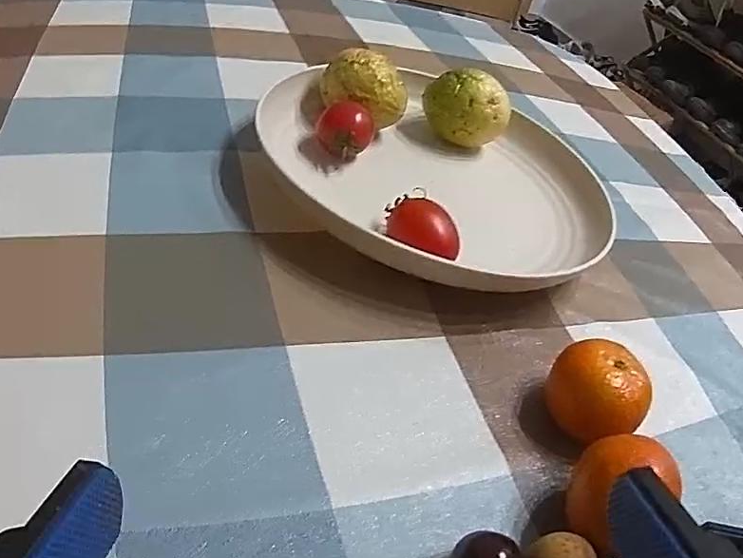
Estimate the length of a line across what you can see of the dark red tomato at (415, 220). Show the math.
True size ≈ 3.4 cm
Edges: (386, 209), (459, 238)
Size in the image = √((459 − 386)² + (238 − 209)²) = 79 px
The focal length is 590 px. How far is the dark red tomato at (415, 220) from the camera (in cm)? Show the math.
Distance = focal length × true size / size in the image = 590 × 3.4 / 79 = 25.4 cm
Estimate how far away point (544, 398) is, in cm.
22.7
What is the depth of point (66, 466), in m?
0.15
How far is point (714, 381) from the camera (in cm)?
26.4
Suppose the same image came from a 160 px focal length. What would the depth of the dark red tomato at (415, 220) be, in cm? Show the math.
Distance = focal length × true size / size in the image = 160 × 3.4 / 79 = 6.9 cm
